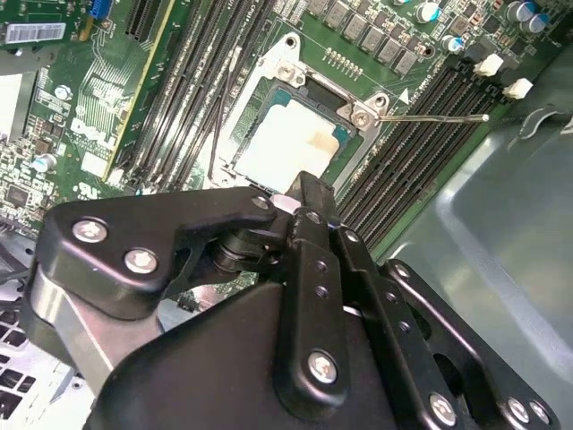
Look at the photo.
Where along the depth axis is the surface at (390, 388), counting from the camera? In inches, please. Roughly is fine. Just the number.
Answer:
3
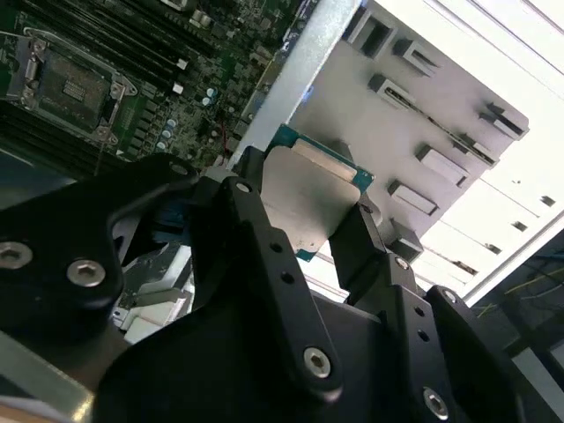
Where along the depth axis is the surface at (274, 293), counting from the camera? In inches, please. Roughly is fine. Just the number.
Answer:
3
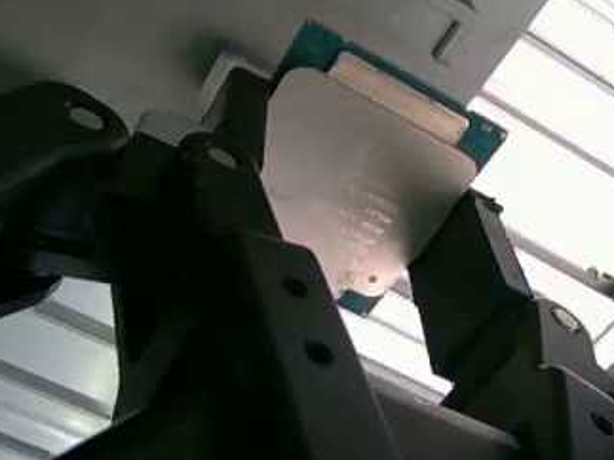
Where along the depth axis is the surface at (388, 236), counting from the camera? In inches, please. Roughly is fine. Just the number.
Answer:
6
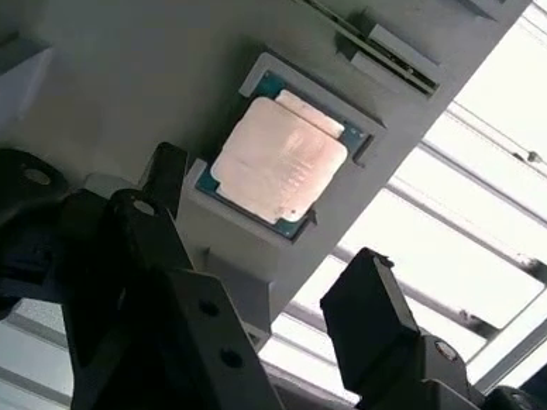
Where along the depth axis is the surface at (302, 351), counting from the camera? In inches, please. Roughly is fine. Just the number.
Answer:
11
